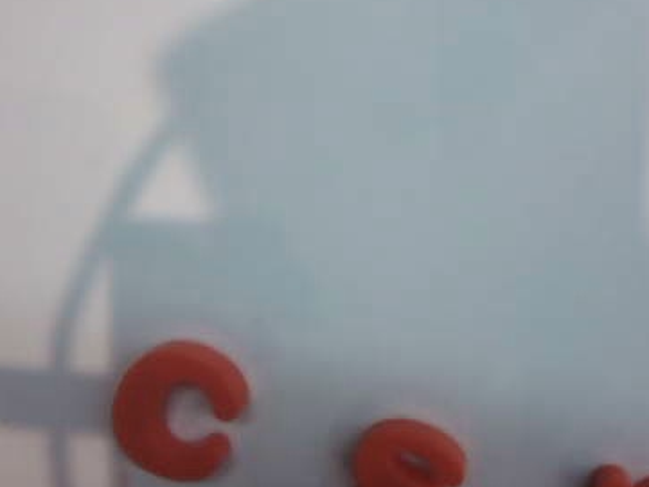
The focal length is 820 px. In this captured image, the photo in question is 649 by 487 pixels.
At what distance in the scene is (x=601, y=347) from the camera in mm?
132

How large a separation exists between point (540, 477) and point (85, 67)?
10.4 cm

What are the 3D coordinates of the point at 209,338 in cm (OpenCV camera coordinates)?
(-2.0, 1.7, 14.7)

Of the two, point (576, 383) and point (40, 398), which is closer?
point (576, 383)

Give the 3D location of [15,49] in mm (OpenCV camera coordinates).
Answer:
(-53, -34, 144)

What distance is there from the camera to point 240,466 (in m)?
0.150

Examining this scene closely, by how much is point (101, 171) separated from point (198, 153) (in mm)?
18

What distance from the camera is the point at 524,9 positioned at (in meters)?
0.125

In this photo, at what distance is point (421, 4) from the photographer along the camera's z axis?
128mm

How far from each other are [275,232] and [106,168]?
0.104 feet

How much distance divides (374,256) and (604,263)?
38 millimetres

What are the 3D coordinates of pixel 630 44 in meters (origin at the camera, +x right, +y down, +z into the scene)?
(0.047, -0.031, 0.122)

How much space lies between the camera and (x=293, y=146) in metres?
0.137

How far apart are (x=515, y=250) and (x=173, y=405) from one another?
66 mm

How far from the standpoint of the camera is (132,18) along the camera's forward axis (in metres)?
0.139

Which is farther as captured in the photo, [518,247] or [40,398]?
[40,398]

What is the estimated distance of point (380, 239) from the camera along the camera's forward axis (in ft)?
0.448

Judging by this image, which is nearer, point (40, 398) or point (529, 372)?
point (529, 372)

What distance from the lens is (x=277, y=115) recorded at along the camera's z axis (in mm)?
136

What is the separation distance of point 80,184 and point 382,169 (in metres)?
0.053

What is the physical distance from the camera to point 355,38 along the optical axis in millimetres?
131
